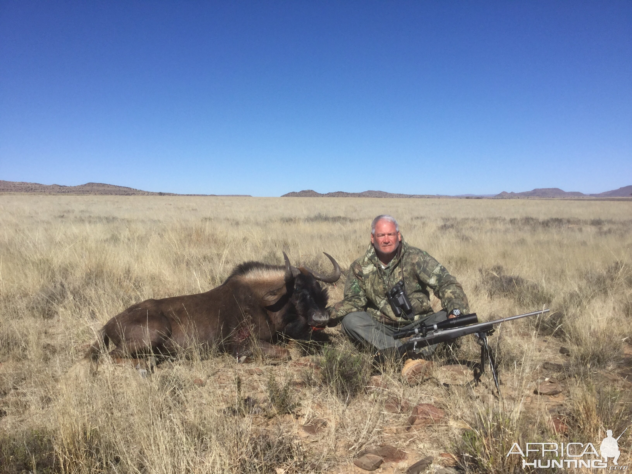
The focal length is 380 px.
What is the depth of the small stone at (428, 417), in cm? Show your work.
Edge pixels: (408, 421), (444, 411)
Actual size: about 33.7 cm
Size in pixels = sqrt((444 - 408)^2 + (421 - 411)^2) = 37 px
Distance = focal length * actual size / size in pixels = 380 * 33.7 / 37 = 346.1 cm
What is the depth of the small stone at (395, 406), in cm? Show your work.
Edge pixels: (384, 403), (409, 407)
Actual size: about 24.4 cm
Size in pixels = sqrt((409 - 384)^2 + (407 - 403)^2) = 25 px
Distance = focal length * actual size / size in pixels = 380 * 24.4 / 25 = 370.9 cm
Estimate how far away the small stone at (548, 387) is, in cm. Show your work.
Edge pixels: (536, 387), (562, 389)
Actual size: about 26.7 cm
Size in pixels = sqrt((562 - 536)^2 + (389 - 387)^2) = 26 px
Distance = focal length * actual size / size in pixels = 380 * 26.7 / 26 = 390.2 cm
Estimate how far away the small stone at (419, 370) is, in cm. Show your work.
Edge pixels: (401, 371), (432, 371)
Actual size: about 33.3 cm
Size in pixels = 432 - 401 = 31 px
Distance = focal length * actual size / size in pixels = 380 * 33.3 / 31 = 408.2 cm
